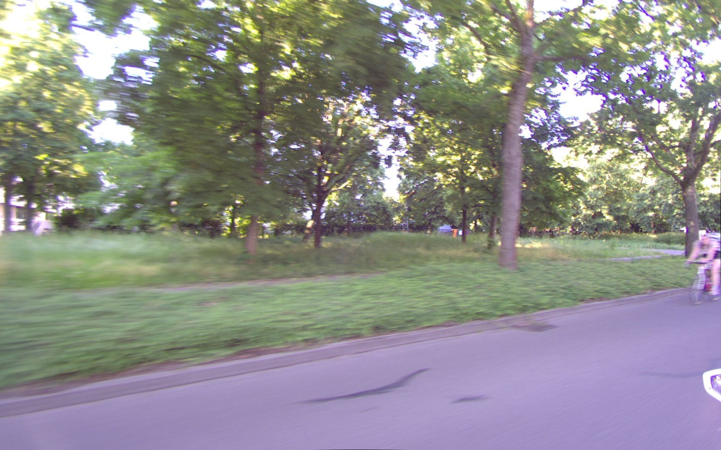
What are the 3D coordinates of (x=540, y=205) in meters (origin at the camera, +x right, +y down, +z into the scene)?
(8.23, -1.01, 17.19)

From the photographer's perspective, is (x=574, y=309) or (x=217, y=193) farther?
(x=217, y=193)

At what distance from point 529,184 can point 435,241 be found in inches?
215

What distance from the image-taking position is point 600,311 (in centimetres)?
753

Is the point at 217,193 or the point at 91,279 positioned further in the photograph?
the point at 217,193

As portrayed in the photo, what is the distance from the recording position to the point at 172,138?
8.54m

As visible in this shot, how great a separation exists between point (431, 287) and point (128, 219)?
7.97 metres

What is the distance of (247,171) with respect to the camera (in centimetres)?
1110

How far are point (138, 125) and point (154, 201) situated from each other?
2415mm

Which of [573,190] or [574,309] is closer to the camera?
[574,309]

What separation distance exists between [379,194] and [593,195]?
793 inches

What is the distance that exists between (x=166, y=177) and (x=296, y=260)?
4982 millimetres

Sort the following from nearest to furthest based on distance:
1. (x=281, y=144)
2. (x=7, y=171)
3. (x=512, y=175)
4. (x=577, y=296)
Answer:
(x=577, y=296) → (x=512, y=175) → (x=281, y=144) → (x=7, y=171)

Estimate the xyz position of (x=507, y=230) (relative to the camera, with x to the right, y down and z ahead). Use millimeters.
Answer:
(3503, 67, 8984)

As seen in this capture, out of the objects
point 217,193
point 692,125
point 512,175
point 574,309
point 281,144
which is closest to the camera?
point 574,309

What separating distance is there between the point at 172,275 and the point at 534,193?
15230mm

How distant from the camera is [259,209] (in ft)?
32.9

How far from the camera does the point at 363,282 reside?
672 cm

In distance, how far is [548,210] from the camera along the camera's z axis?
60.8 ft

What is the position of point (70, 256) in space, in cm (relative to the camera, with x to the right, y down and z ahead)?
(-805, 76, 1016)

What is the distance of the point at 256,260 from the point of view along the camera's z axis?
1160cm

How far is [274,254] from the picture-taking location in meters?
12.8

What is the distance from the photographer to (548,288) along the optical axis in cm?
787
